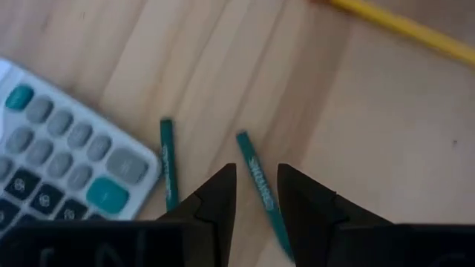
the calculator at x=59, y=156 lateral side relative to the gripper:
Left
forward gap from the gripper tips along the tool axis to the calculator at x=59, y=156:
3 centimetres
